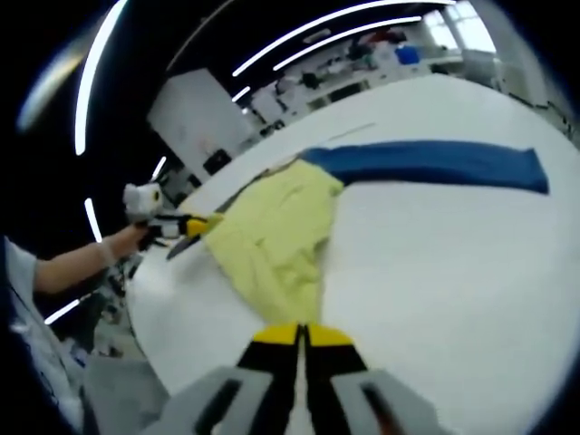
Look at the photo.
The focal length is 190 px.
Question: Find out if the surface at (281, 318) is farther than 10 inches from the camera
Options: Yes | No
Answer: No

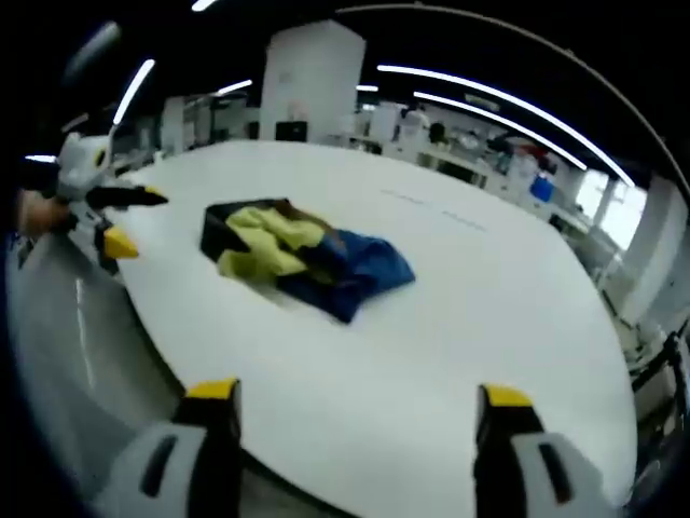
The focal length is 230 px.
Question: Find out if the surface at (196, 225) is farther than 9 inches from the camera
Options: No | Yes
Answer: Yes

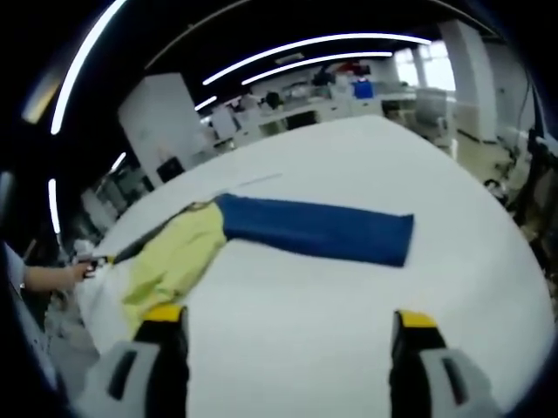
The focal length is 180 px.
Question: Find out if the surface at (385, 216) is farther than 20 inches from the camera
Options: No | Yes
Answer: No

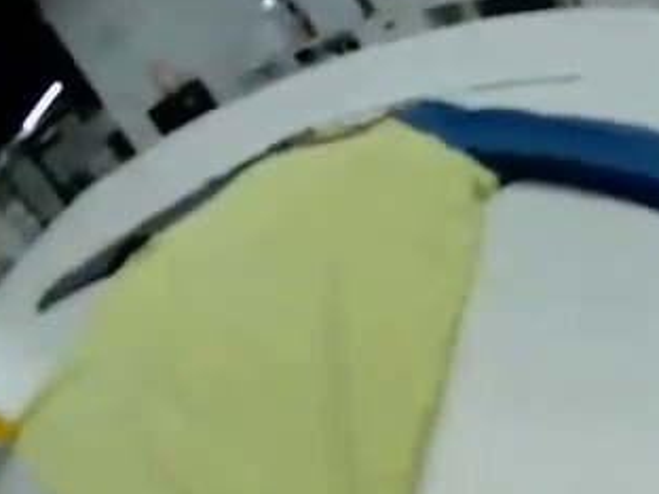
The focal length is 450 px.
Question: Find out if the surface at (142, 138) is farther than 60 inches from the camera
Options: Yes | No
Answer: Yes

